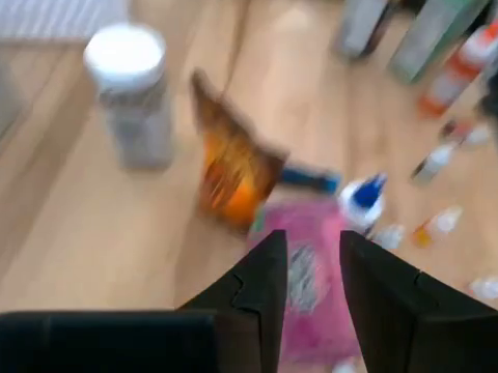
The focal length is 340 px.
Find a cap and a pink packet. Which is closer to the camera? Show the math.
Cap: at (366, 196), depth ≈ 19.4 cm
Pink packet: at (320, 341), depth ≈ 14.7 cm
Depths: 14.7 < 19.4
Answer: pink packet
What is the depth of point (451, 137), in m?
0.38
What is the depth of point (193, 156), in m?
0.30
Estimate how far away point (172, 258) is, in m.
0.26
